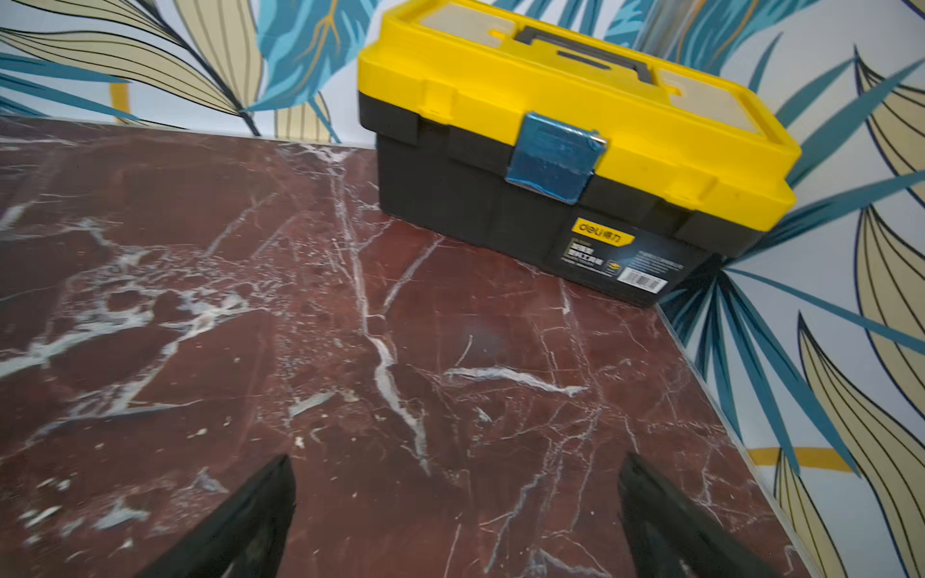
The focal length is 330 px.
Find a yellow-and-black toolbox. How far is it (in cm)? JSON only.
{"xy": [566, 151], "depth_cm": 25.9}
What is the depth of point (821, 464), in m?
0.279
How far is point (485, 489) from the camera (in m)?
0.234
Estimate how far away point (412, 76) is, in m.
0.258
